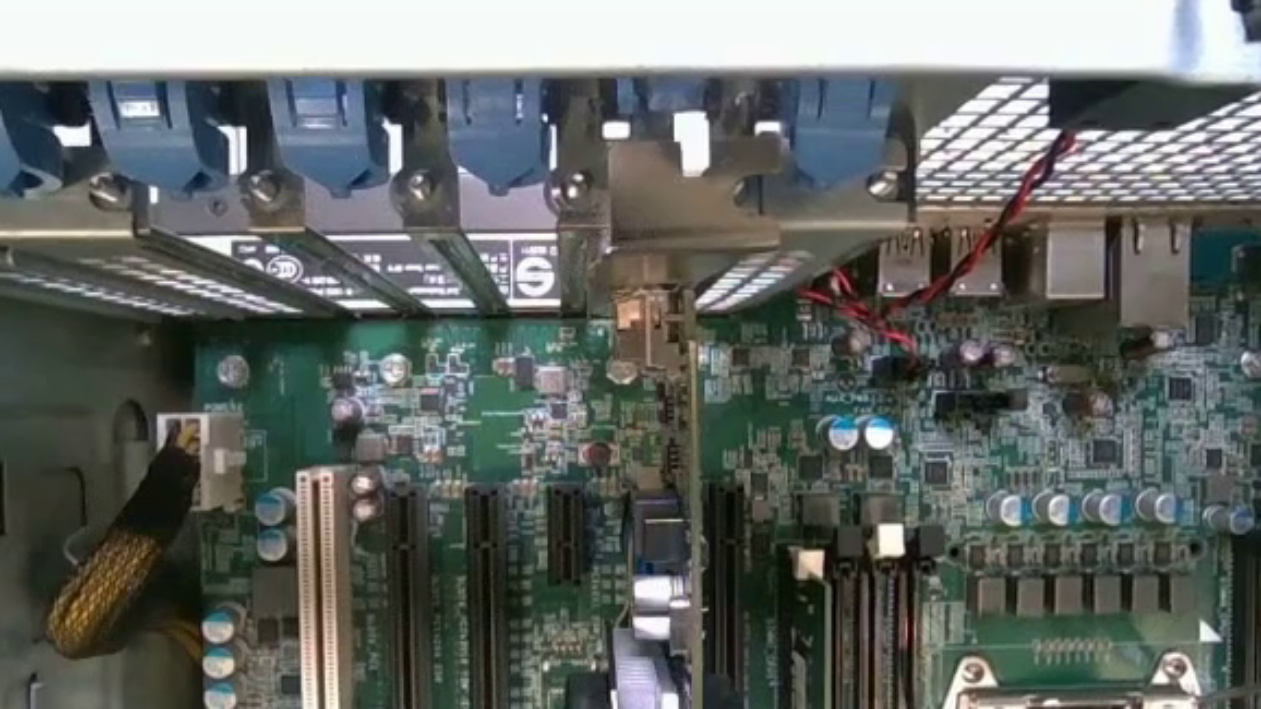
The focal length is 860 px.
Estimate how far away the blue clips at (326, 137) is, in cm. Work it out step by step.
True size ≈ 1.3 cm
Opposite edges: (275, 137), (387, 137)
Size in the image = 387 - 275 = 112 px
Depth = focal length * true size / size in the image = 860 * 1.3 / 112 = 10.0 cm
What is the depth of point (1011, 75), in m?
0.074
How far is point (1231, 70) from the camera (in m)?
0.074
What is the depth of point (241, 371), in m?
0.222
